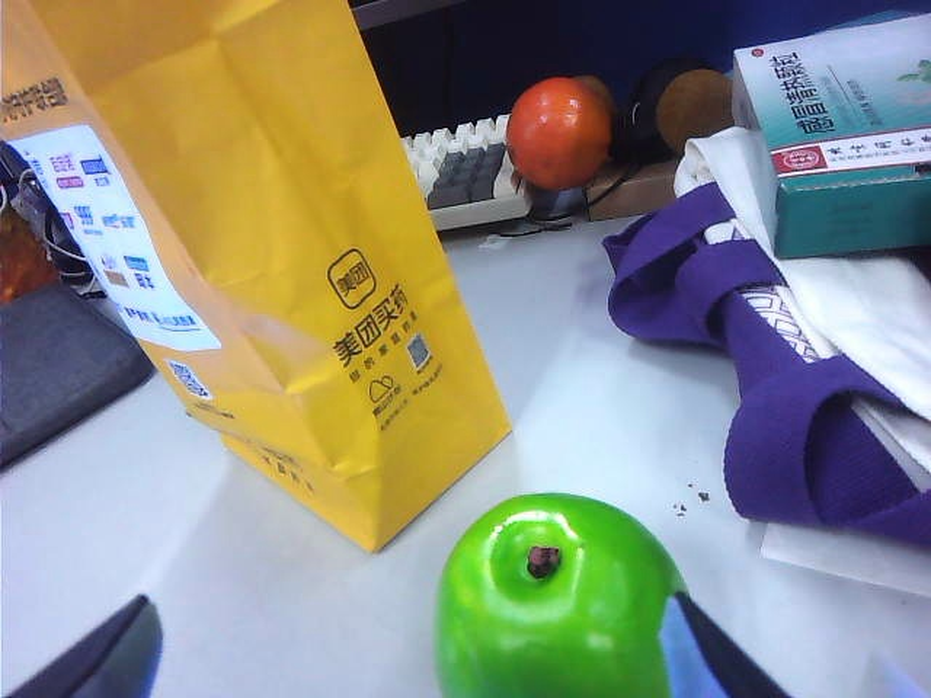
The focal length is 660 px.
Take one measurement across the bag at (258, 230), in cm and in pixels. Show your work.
Real size ≈ 13.6 cm
Edges: (124, 319), (397, 138)
Size in pixels = √((397 − 124)² + (319 − 138)²) = 328 px
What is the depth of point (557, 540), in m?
0.20
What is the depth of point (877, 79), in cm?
30.1
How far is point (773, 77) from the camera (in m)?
0.33
